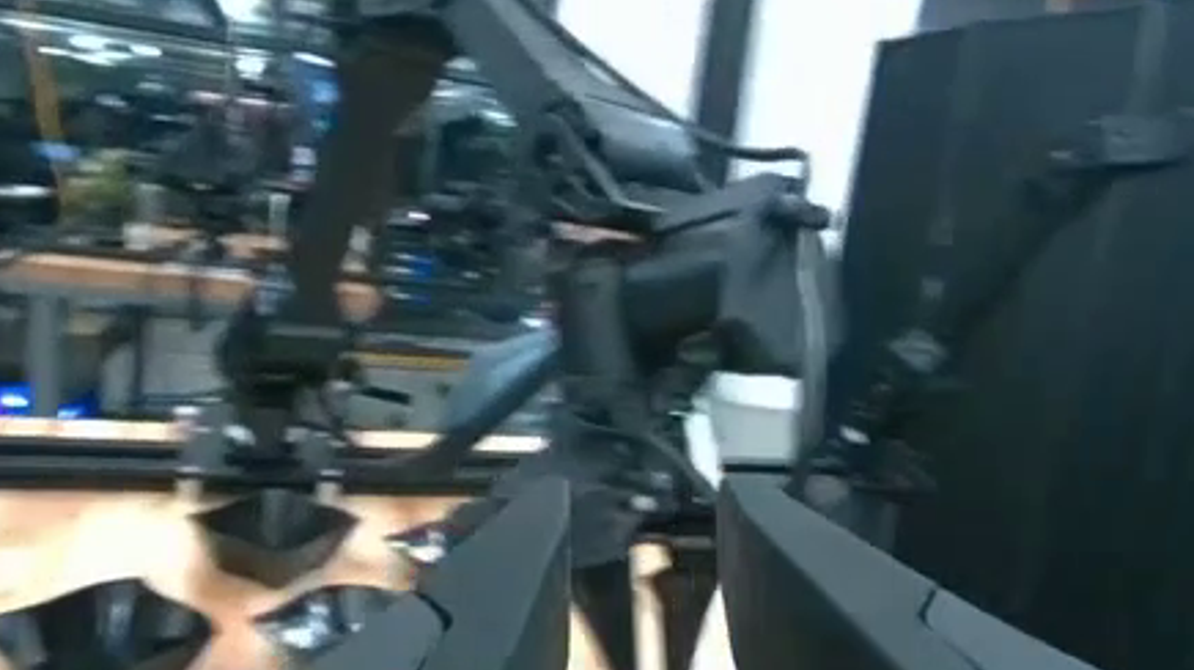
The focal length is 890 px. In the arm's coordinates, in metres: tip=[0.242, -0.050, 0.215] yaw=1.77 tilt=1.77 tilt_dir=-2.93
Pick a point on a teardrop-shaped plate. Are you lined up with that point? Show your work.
Teardrop-shaped plate: pixel (308, 624)
Where the gripper would land, going straight down: below the image
Error right in the image ≈ -0.145 m
Error up in the image ≈ 0.370 m
Image right, in the arm's axes = (cos(yaw), sin(yaw)) = (cos(1.77), sin(1.77)) = (-0.198, 0.980)
Image up, in the arm's axes = (-sin(yaw), cos(yaw)) = (-0.980, -0.198)
Move = error right × image right + error up × image up = -0.145 × (-0.198, 0.980) + 0.370 × (-0.980, -0.198) = (-0.334, -0.215) m
New position = tip + move = (0.242, -0.050) + (-0.334, -0.215) = (-0.092, -0.265) m
Length of the move = √((-0.334)² + (-0.215)²) = 0.397 m
Lined up (within 0.02 m)? 0.397 ≥ 0.02, so no
